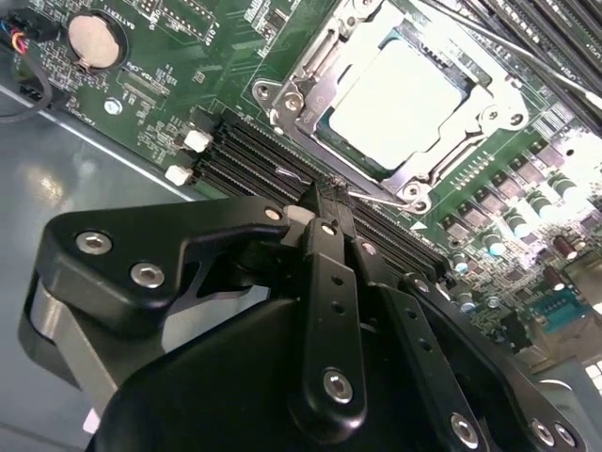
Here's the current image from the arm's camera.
Given the point at (161, 211) and the point at (46, 263), the farther one from the lens is the point at (161, 211).
Measured from the camera, the closer of the point at (525, 85) and the point at (156, 431) is the point at (156, 431).
Between the point at (434, 264) and the point at (494, 377), the object deeper in the scene is the point at (434, 264).
The point at (599, 67) has a depth from the camera of 5.6 inches.
distance from the point at (46, 263) to the point at (525, 85) is roughly 6.8 inches
The straight-line distance between the point at (161, 211) and the point at (156, 431) is 2.0 inches.
